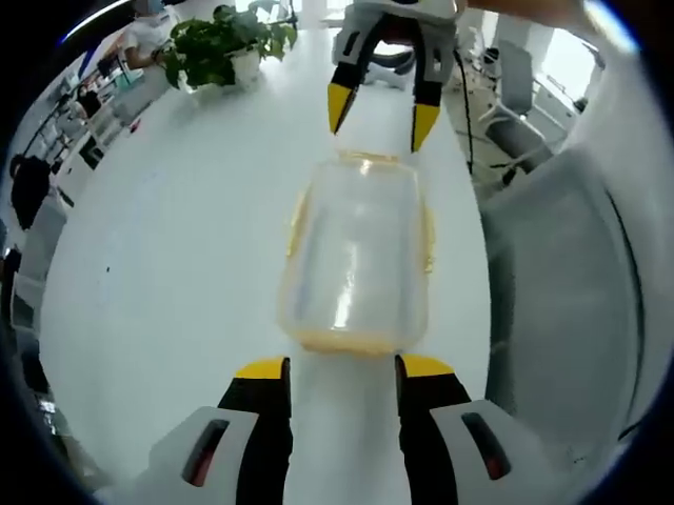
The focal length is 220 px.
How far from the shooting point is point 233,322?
8.28 inches

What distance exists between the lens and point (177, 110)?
0.448m

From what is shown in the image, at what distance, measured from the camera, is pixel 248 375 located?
0.275 ft

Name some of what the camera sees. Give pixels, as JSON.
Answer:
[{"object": "potted plant", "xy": [222, 44]}]

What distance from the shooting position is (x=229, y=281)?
0.230 m

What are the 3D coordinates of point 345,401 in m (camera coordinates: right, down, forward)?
(0.003, 0.142, 0.181)

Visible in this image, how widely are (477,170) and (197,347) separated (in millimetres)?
1736

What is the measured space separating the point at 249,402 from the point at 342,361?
0.145 m

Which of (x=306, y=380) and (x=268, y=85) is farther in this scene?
(x=268, y=85)

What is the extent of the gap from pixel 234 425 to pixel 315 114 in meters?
0.454

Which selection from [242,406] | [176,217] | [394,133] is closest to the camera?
[242,406]

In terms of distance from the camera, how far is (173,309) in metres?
0.211

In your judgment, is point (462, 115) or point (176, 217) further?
point (462, 115)

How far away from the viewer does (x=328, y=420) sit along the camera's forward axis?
0.171 metres

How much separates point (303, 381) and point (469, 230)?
0.871 feet

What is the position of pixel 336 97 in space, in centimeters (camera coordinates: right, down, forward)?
(-0.6, -13.6, 16.1)

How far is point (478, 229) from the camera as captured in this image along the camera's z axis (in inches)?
10.33

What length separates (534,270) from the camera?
192mm
